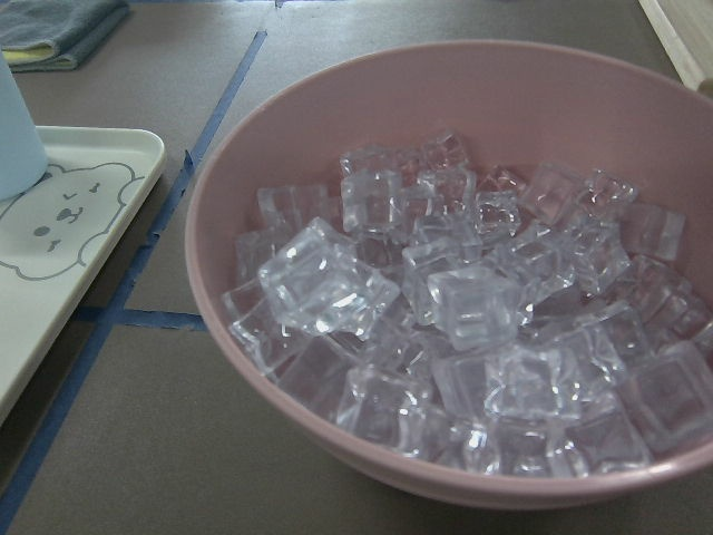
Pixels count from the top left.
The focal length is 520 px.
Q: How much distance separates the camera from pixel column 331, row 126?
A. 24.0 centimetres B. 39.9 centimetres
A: A. 24.0 centimetres
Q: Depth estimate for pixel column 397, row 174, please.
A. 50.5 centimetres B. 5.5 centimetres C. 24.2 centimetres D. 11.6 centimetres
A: C. 24.2 centimetres
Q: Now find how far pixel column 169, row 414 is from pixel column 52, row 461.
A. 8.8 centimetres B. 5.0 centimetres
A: B. 5.0 centimetres
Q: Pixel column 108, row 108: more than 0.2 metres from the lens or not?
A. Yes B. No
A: A. Yes
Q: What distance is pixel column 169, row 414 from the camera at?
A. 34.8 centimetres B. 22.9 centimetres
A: B. 22.9 centimetres
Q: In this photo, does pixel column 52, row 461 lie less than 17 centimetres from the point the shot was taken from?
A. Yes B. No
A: B. No
